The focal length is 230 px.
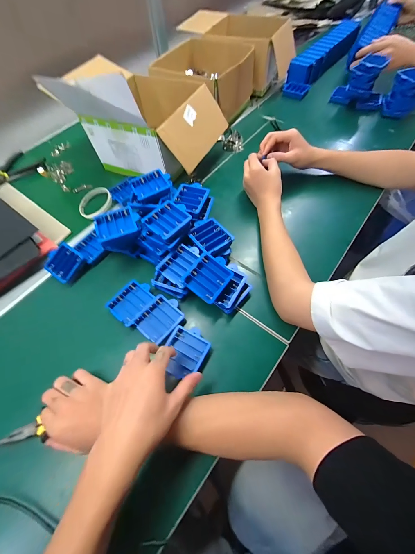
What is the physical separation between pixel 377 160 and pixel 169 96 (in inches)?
21.86

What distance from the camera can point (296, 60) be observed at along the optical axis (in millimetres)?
718

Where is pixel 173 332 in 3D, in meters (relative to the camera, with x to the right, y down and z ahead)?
(-0.056, 0.090, 0.373)

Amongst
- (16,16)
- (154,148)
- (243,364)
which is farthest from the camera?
(16,16)

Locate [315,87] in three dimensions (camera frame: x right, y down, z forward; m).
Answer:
(0.351, -0.618, 0.746)

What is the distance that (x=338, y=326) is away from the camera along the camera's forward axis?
0.944ft

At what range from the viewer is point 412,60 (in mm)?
597

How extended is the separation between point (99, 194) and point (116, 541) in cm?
60.7

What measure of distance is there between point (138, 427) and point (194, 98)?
0.610 meters

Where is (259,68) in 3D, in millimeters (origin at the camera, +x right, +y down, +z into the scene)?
(148, -595, 654)

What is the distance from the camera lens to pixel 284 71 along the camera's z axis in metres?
0.773

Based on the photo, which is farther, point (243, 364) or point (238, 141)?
point (238, 141)

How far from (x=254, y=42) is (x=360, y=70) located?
0.294 meters

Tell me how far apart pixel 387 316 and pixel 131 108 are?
1.622ft

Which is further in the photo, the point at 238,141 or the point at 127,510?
the point at 238,141

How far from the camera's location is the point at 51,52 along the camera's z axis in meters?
1.278

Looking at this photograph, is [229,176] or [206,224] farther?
[229,176]

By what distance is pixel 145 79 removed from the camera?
59.6cm

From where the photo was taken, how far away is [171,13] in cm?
179.3

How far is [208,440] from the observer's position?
267mm

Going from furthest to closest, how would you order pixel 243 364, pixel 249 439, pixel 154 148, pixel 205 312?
1. pixel 154 148
2. pixel 205 312
3. pixel 243 364
4. pixel 249 439

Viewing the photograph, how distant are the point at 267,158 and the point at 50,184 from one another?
0.609m

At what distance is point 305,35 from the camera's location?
98.7cm
